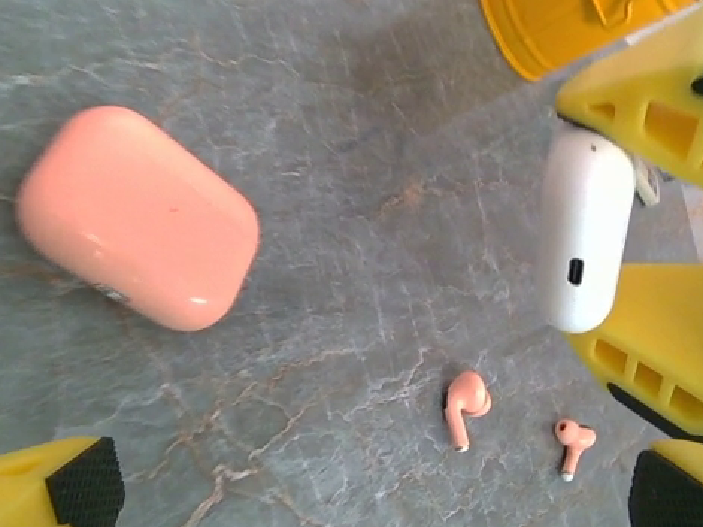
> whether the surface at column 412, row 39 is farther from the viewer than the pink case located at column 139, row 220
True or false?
True.
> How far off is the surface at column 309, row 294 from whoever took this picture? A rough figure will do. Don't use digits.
Twenty-one centimetres.
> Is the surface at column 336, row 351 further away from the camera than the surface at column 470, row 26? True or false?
False.
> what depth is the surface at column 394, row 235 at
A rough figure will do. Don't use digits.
Twenty-five centimetres.
